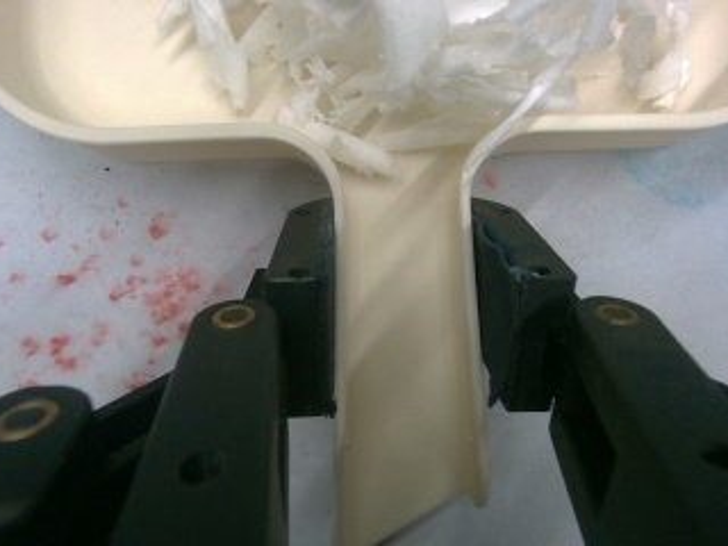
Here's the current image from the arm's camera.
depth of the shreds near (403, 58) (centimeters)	8.5
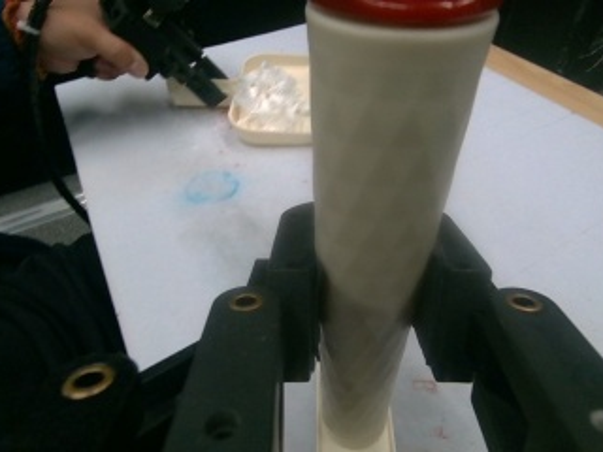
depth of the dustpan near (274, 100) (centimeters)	42.9
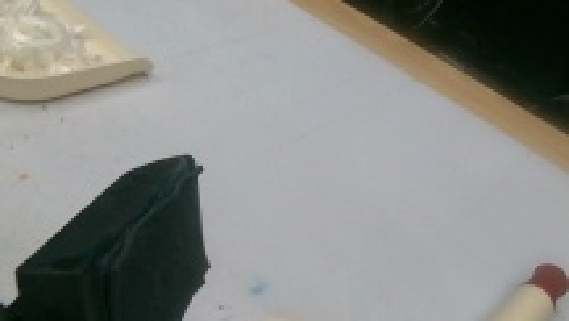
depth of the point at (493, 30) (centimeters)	195.2
